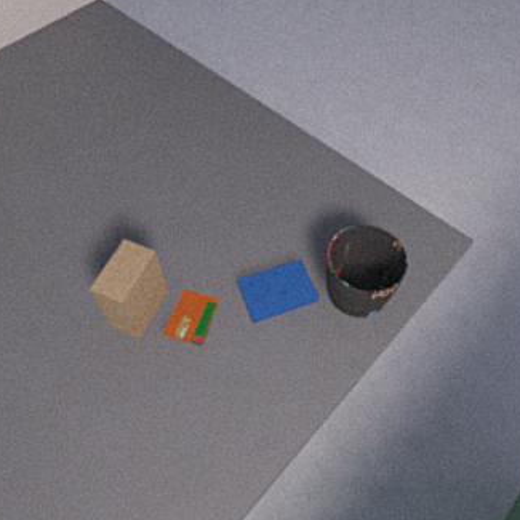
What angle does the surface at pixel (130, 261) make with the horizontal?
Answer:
around 0 deg
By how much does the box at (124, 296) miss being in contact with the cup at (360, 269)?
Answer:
around 208 millimeters
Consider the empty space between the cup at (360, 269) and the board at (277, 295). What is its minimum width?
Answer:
around 13 millimeters
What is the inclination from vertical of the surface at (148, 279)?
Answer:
around 1 deg
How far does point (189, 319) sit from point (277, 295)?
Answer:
around 119 millimeters
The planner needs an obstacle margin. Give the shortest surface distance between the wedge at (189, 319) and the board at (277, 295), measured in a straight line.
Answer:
around 28 millimeters
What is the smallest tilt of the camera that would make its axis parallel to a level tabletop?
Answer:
around 59 deg
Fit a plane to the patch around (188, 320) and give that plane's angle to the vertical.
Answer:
around 81 deg
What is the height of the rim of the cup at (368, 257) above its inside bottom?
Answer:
around 83 millimeters
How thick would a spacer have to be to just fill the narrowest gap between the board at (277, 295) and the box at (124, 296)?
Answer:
around 94 millimeters
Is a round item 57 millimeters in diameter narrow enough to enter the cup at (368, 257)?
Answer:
yes
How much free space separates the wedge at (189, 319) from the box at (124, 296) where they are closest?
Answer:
around 19 millimeters
